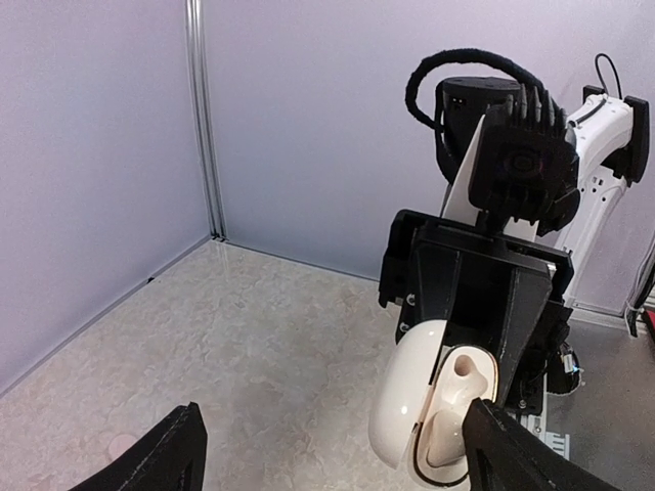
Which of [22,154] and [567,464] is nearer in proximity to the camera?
[567,464]

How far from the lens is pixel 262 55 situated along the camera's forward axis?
26.97 inches

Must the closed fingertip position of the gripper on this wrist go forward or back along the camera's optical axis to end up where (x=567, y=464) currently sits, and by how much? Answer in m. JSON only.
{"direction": "back", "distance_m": 0.040}

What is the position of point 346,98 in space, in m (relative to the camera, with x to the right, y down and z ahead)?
(0.034, -0.284, 0.658)

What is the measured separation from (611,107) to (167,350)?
0.732m

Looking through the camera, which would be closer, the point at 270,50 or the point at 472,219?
the point at 472,219

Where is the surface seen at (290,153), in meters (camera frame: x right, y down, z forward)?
(-0.084, -0.201, 0.769)

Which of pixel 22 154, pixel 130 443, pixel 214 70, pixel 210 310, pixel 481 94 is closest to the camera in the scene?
pixel 481 94

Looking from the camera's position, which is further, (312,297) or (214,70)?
(214,70)

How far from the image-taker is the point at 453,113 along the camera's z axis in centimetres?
21.1

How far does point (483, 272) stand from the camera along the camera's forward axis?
0.525 feet

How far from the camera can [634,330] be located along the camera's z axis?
20.82 inches

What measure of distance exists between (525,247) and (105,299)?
76.9 centimetres

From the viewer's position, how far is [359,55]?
1.991 feet

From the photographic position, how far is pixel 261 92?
728mm

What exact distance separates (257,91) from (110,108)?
0.317 metres

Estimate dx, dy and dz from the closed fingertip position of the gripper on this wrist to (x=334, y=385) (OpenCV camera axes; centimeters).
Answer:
(0.7, 15.3, 41.1)

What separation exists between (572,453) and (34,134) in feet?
3.160

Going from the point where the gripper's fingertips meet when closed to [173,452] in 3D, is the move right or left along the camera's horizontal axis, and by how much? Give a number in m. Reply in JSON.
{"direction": "left", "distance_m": 0.040}

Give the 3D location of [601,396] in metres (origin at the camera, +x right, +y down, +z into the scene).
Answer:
(0.433, 0.238, 0.424)

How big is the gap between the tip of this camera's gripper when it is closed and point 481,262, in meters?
0.105

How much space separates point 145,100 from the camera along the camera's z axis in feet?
2.161

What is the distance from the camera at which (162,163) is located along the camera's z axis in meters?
0.746

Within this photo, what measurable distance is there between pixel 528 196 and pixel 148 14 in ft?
2.630

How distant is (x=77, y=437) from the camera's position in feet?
1.267

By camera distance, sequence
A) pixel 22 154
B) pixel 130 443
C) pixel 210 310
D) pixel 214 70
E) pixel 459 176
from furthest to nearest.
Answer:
pixel 214 70, pixel 210 310, pixel 22 154, pixel 130 443, pixel 459 176

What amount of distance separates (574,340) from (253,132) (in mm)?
795
